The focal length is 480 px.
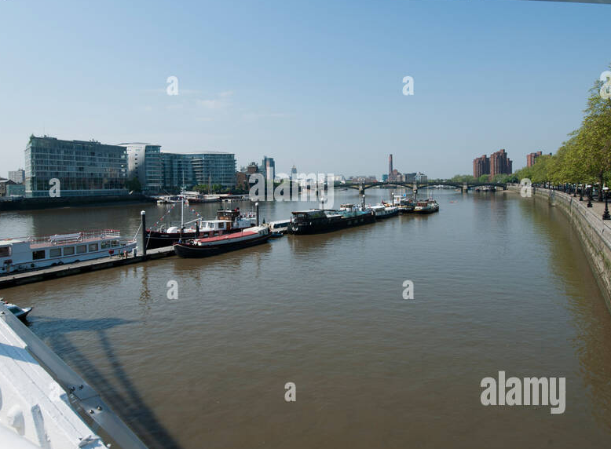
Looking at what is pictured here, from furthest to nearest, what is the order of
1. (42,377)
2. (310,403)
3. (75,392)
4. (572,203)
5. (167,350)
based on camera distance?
(572,203) → (167,350) → (310,403) → (75,392) → (42,377)

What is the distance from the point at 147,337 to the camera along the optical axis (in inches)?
522

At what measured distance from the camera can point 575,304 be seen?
54.6ft

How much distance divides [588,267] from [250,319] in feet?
58.0

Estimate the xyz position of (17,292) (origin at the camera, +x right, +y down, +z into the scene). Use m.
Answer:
(-11.43, 2.71, 18.71)

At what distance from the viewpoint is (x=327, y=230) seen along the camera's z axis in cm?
4020

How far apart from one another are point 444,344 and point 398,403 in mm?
3590

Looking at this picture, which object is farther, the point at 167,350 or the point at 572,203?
the point at 572,203

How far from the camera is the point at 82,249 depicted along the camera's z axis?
946 inches

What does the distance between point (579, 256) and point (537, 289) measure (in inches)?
408

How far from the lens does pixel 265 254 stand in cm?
2859

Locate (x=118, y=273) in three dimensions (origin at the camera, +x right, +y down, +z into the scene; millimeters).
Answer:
(-8909, 2347, 22541)

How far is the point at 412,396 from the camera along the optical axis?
9.55 metres

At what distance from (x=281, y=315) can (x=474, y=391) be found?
6922mm

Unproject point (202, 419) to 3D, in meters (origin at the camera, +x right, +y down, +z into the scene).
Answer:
(-1.90, 3.58, 8.74)

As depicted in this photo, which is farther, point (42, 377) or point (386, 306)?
point (386, 306)

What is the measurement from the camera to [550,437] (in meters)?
8.20

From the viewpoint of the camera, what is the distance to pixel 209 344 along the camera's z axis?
12.6 meters

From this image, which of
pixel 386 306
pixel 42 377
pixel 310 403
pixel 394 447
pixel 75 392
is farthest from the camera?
pixel 386 306

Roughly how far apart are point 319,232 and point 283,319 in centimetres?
2434

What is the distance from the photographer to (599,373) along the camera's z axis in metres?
10.8

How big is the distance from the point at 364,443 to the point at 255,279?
1397 cm

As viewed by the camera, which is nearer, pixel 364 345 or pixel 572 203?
pixel 364 345
